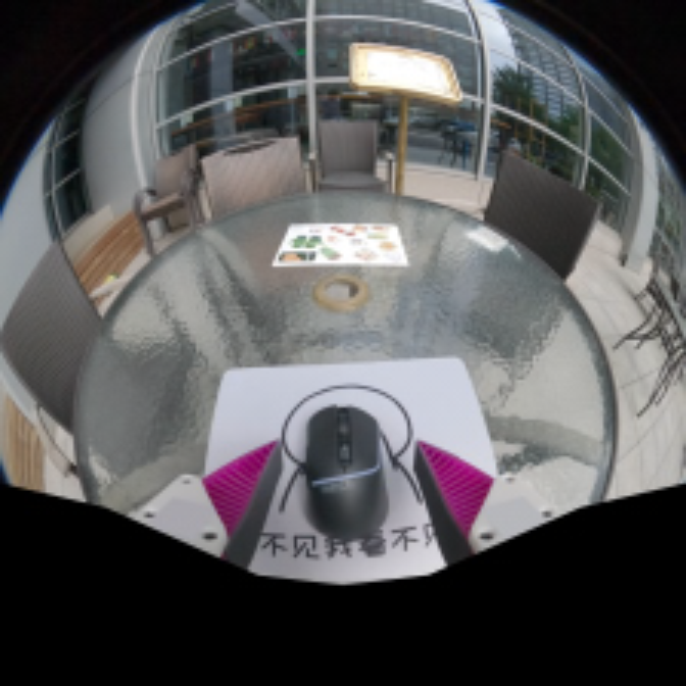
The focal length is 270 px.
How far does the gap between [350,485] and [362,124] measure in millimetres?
2591

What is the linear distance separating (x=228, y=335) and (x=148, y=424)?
153mm

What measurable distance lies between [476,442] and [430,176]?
290.6cm

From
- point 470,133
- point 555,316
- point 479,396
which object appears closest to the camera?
point 479,396

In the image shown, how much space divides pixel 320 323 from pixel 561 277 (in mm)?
1084

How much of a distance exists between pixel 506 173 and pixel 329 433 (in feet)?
4.144

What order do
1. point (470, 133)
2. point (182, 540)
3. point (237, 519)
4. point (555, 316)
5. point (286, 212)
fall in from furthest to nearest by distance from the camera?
point (470, 133) > point (286, 212) > point (555, 316) > point (237, 519) > point (182, 540)

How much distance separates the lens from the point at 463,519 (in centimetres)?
7.6

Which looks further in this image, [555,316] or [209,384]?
[555,316]

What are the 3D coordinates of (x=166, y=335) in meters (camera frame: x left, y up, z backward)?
(0.253, 0.010, -0.323)

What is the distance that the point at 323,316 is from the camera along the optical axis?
333 mm

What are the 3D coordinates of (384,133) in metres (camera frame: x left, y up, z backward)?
(-0.445, 2.283, -2.231)

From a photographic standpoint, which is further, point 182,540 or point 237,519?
point 237,519

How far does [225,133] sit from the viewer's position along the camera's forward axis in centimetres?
210.4

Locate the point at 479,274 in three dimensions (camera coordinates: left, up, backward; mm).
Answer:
(-225, 113, -395)

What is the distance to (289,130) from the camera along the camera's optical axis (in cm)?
208.8

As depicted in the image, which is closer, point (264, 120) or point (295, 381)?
point (295, 381)

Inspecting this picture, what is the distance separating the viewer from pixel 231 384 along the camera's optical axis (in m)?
0.270

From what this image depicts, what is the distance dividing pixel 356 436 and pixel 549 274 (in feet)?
1.664

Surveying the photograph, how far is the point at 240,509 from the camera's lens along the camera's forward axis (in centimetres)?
8.5

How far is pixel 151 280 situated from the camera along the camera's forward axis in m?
0.423

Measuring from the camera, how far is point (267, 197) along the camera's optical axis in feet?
3.721

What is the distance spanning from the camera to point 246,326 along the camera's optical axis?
0.327m
